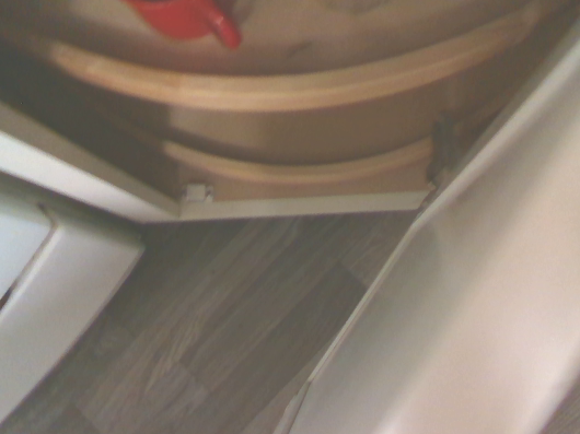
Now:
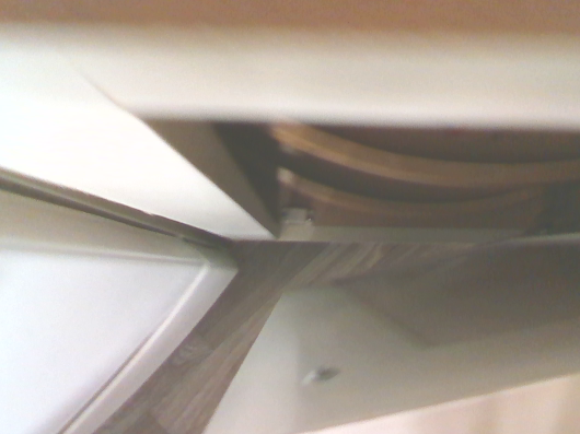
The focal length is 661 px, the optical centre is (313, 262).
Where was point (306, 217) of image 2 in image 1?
[206, 193]
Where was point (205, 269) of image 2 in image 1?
[60, 230]
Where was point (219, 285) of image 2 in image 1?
[110, 261]
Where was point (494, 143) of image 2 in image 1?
[291, 64]
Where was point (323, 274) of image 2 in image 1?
[241, 256]
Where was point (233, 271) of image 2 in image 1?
[133, 250]
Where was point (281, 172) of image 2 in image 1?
[168, 145]
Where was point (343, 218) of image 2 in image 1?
[242, 191]
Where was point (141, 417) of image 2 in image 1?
[66, 409]
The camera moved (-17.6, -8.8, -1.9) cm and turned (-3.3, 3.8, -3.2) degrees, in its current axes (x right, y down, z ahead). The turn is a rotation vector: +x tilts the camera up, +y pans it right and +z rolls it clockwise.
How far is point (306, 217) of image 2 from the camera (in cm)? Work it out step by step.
Same point in image 1: (206, 193)
Lens distortion: small
With the camera's turn undone = (206, 193) rotated by (3.3, -3.8, 3.2) degrees = (165, 146)
Shift in x = 165 - 306 = -141 px
Pixels from centre = 165 - 313 = -148 px
Depth = (focal length * move right - pixels from centre * move ahead) / shift = (661 * (-17.6) - (-148) * (-1.9)) / (-141) = (-11633.6 - 281.2) / (-141) = -11914.8 / (-141) = 84.5 cm
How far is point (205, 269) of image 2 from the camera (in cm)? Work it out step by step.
Same point in image 1: (60, 230)
Lens distortion: small
With the camera's turn undone = (60, 230) rotated by (3.3, -3.8, 3.2) degrees = (10, 174)
Shift in x = 10 - 205 = -195 px
Pixels from centre = 10 - 313 = -303 px
Depth = (focal length * move right - pixels from centre * move ahead) / shift = (661 * (-17.6) - (-303) * (-1.9)) / (-195) = (-11633.6 - 575.7) / (-195) = -12209.3 / (-195) = 62.6 cm
